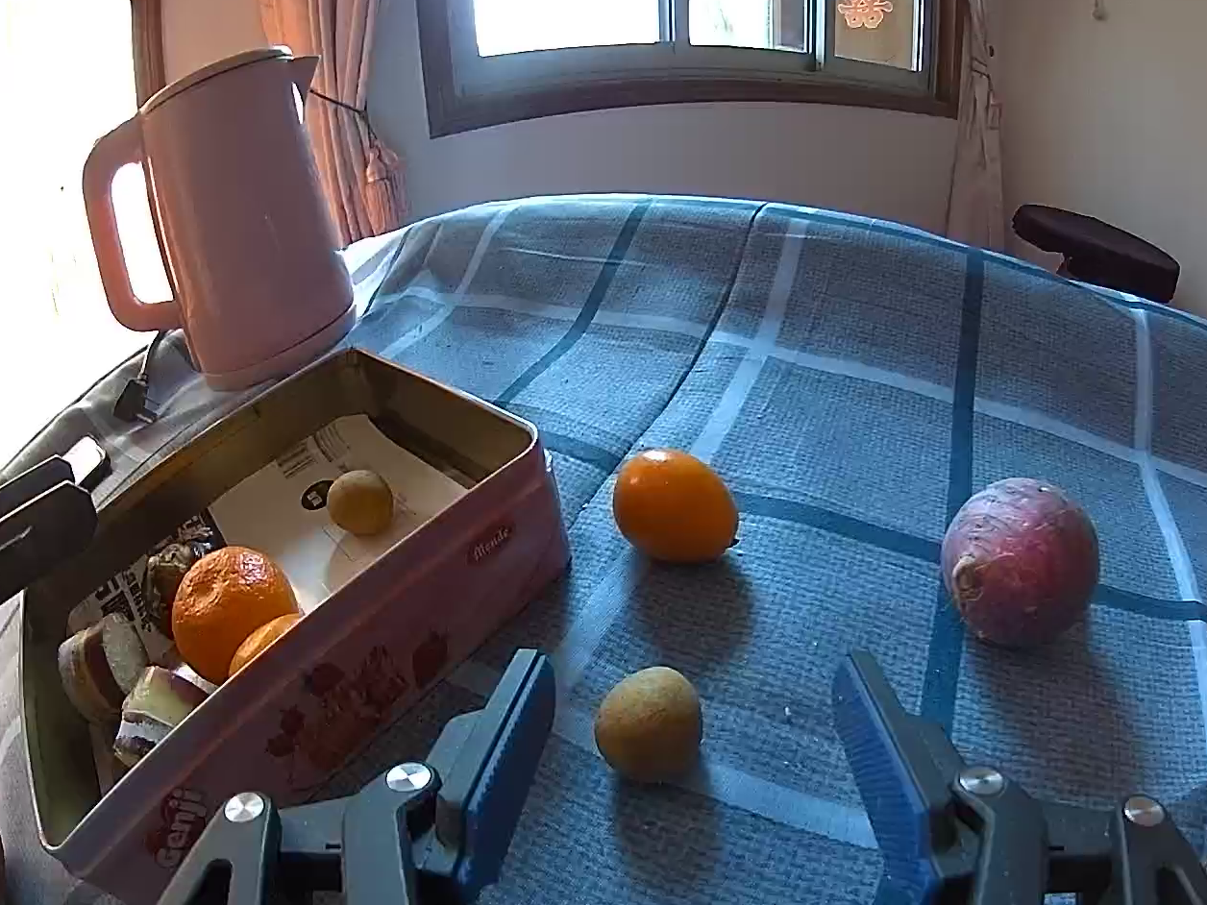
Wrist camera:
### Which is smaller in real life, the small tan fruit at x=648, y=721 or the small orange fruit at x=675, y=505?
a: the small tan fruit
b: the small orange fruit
a

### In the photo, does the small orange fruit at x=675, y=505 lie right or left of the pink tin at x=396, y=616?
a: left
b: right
b

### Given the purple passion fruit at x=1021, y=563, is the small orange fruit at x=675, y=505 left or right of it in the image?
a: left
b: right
a

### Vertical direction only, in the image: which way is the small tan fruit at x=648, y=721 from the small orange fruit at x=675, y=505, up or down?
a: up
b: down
b

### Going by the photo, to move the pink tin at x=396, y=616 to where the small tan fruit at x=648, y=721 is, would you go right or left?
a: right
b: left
a

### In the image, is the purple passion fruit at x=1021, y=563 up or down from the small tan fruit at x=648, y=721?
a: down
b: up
b

